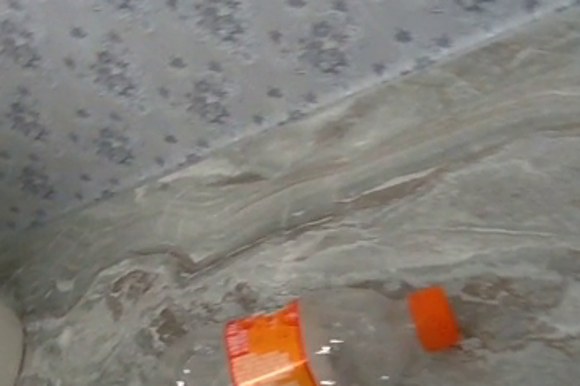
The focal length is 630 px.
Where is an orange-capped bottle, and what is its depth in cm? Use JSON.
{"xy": [338, 348], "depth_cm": 30.4}
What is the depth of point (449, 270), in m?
0.346
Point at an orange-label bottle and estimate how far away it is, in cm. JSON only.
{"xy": [273, 380], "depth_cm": 31.0}
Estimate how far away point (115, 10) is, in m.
0.507
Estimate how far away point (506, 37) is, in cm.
43.8
